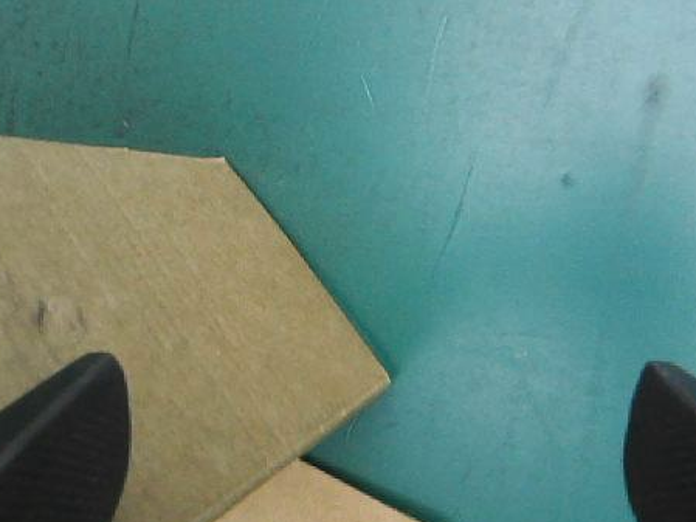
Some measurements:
Operator: Does the hand's line of travel pass the box at 109,278 at a distance of 3 cm or less?
Robot: no
Operator: Would a 10 cm advance of the TCP along its approach vector fall short of the box at 109,278?
Robot: no
